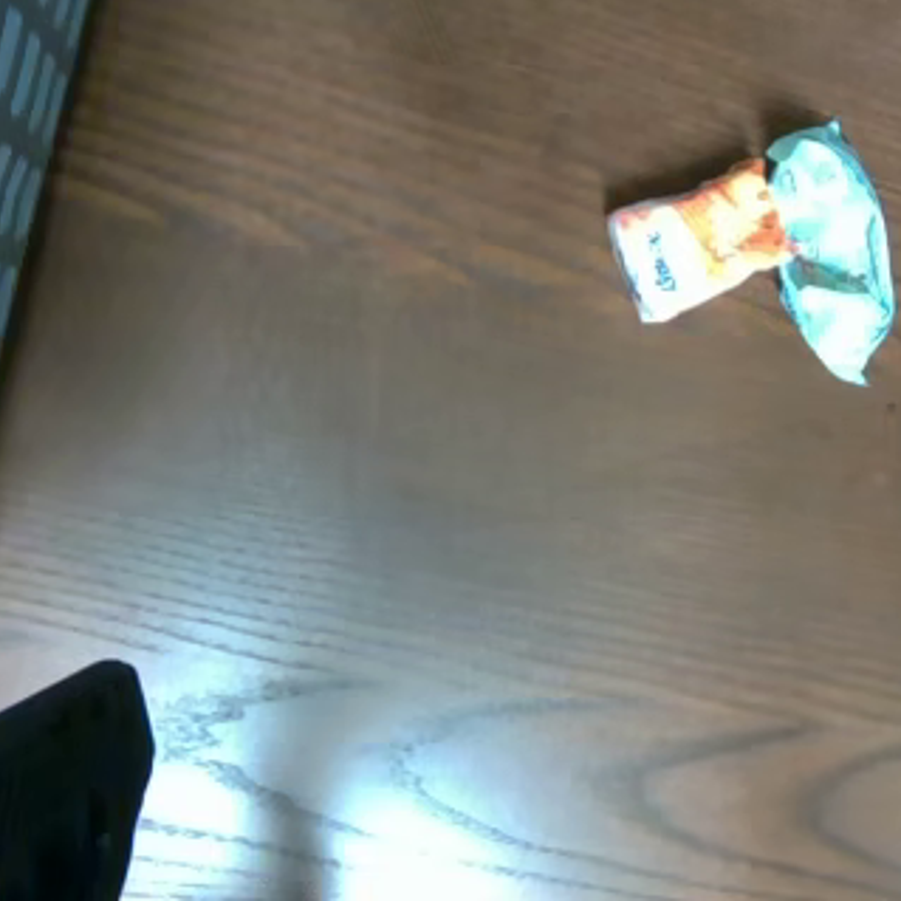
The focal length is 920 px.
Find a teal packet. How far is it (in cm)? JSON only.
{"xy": [837, 269], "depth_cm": 41.2}
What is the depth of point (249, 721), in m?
0.398
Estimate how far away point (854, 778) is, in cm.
46.1
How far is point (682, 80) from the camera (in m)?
0.434
